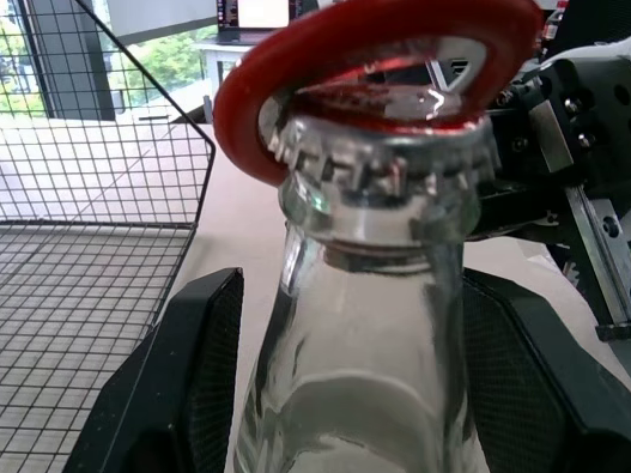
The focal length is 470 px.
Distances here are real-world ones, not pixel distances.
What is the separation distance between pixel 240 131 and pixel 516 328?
50 mm

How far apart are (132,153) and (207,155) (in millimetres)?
94

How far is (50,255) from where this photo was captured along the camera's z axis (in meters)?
0.346

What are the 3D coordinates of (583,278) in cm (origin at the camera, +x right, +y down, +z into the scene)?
(7.8, 1.2, 13.8)

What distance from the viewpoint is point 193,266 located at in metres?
0.336

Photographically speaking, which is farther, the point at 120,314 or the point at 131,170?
the point at 131,170

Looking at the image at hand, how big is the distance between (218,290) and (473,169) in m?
0.048

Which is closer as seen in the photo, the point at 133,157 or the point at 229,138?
the point at 229,138

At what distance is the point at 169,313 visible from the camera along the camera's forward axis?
0.076m

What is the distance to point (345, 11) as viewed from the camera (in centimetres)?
5.4

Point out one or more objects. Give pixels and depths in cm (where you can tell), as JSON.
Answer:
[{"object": "opener", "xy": [380, 52], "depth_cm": 5.7}, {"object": "cap", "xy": [380, 155]}]

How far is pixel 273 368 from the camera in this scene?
0.081m

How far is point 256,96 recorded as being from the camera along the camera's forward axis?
6.3 cm

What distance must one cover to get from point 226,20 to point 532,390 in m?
1.736

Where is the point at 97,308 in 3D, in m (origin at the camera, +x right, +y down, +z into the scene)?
(-0.139, 0.046, 0.294)

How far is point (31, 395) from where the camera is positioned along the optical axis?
0.232m

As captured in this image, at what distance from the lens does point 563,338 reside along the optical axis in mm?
69

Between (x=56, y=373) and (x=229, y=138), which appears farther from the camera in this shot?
(x=56, y=373)
